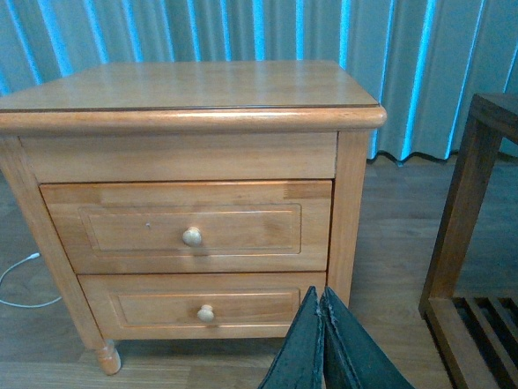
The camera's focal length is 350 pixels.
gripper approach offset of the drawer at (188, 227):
12.9 in
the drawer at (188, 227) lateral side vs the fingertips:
left
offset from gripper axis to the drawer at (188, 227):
5.3 in left / 7.1 in down
